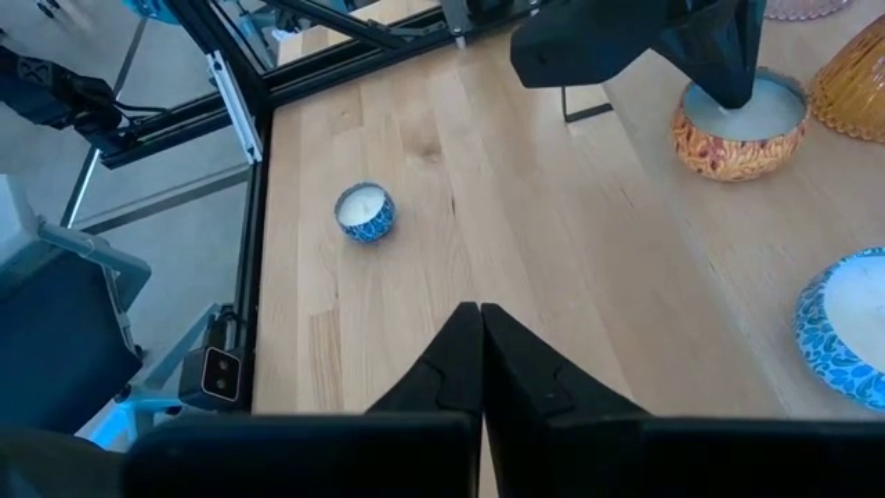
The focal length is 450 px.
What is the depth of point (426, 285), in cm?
44.0
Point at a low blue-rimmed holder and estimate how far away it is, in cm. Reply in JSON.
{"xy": [364, 206], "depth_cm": 47.5}
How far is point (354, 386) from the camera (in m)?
0.41
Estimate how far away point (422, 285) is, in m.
0.44
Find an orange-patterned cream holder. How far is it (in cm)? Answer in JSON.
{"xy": [736, 143], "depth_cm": 22.4}
